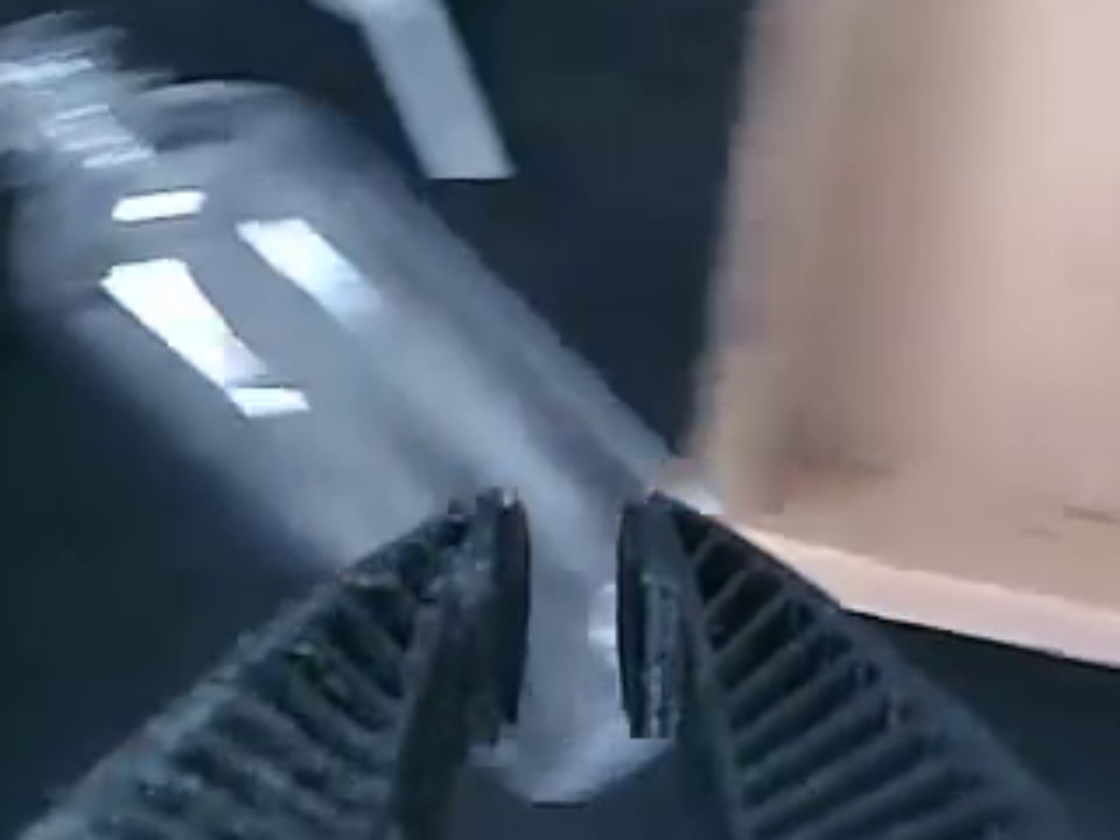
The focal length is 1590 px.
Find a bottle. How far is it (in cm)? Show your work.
Location: (232, 260)
Edge pixels: (228, 486), (462, 249)
Size in the image = √((462 − 228)² + (486 − 249)²) = 333 px
Actual size ≈ 4.6 cm
Depth = focal length × actual size ÷ size in the image = 1590 × 4.6 ÷ 333 = 22.0 cm
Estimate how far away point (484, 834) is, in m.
0.225
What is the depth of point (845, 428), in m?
0.220
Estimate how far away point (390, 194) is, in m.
0.215
